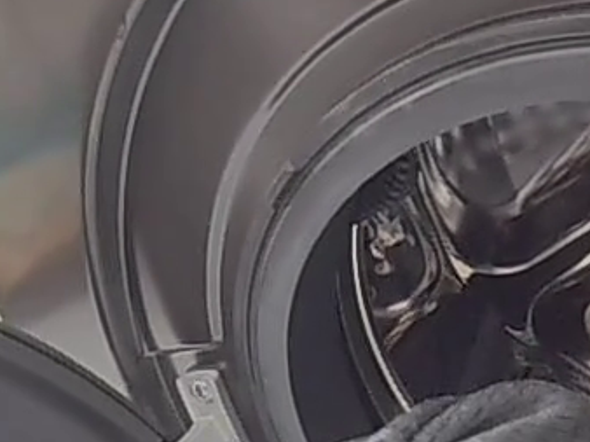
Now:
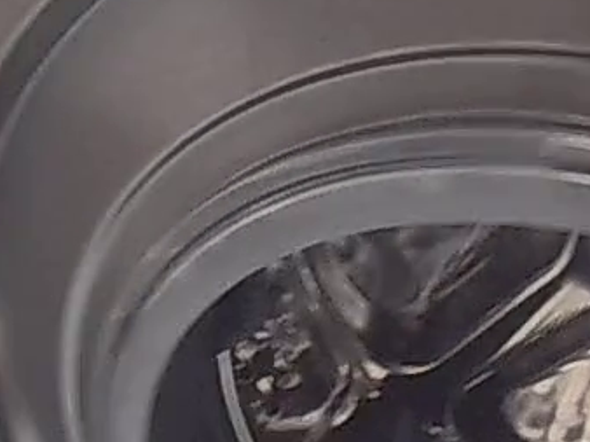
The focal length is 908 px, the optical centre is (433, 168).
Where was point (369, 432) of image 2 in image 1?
[455, 326]
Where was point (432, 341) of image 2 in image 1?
[521, 245]
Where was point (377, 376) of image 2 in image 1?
[464, 274]
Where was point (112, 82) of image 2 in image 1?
out of view
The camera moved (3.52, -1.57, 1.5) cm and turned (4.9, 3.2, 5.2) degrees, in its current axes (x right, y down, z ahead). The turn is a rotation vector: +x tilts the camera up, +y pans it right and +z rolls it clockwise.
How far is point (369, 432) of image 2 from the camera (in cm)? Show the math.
In image 1: (455, 326)
Lens distortion: too large to triangulate
Depth: about 61.0 cm
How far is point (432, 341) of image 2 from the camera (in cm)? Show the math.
In image 1: (521, 245)
Lens distortion: small
Without the rotation = (521, 245) rotated by (-4.9, -3.2, -5.2) degrees = (481, 317)
Parallax in x = 481 - 432 = 49 px
Pixels from centre = 481 - 433 = 48 px
Depth = (focal length * move right - pixels from centre * move ahead) / parallax = (908 * 3.52 - 48 * 1.5) / 49 = (3196.16 - 72) / 49 = 3124.16 / 49 = 63.8 cm
